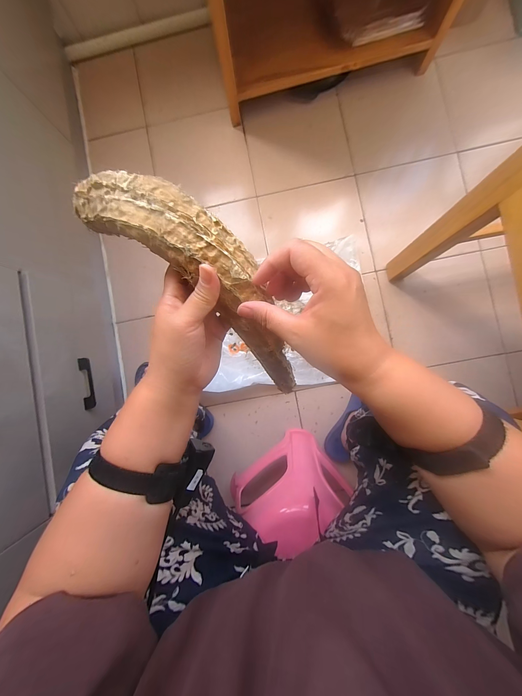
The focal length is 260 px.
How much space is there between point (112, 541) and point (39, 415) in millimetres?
373

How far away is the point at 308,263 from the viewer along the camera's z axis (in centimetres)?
19.2

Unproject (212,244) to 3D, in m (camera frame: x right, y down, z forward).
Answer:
(-0.040, -0.086, 0.214)

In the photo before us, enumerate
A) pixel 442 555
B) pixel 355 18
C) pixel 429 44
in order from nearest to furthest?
pixel 442 555 → pixel 429 44 → pixel 355 18

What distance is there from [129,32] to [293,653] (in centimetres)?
162.7

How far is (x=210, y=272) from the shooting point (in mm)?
210

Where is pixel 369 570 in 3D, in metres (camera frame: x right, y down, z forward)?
(0.105, 0.216, 0.249)

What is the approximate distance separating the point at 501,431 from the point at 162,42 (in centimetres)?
146.0

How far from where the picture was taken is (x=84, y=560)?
21.0 cm

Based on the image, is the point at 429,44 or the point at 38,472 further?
the point at 429,44

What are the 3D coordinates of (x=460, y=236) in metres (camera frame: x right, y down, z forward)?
(0.380, -0.213, 0.488)

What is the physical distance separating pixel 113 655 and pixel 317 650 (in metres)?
0.149

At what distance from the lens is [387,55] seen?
77.8 centimetres

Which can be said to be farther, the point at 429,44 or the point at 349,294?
the point at 429,44

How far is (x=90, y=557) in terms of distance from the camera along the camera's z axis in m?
0.212

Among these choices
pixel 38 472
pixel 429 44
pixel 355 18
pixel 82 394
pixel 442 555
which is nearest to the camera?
pixel 442 555

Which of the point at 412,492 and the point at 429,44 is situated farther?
the point at 429,44

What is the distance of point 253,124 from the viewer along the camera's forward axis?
2.750ft

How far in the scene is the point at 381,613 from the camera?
20.6 cm

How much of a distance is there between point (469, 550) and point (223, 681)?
25.6 centimetres

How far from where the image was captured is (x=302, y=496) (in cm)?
53.1

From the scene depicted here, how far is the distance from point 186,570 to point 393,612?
0.233 meters

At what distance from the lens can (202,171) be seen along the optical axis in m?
0.860
